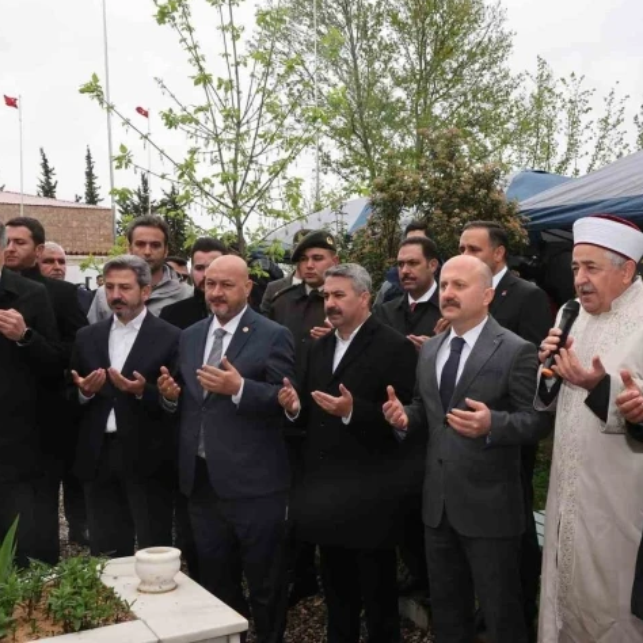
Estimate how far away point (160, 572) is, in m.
3.115
